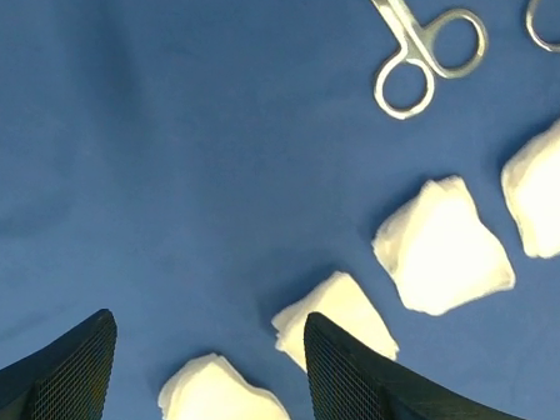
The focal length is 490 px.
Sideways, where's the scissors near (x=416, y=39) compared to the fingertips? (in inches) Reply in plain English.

Best guess: 4in to the right.

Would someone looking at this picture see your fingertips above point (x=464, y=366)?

Yes.

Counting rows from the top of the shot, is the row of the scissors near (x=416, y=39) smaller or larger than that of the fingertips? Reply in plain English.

The row number is smaller for the scissors near (x=416, y=39).

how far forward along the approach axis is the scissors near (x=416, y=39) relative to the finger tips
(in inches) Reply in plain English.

About 5in along the axis.

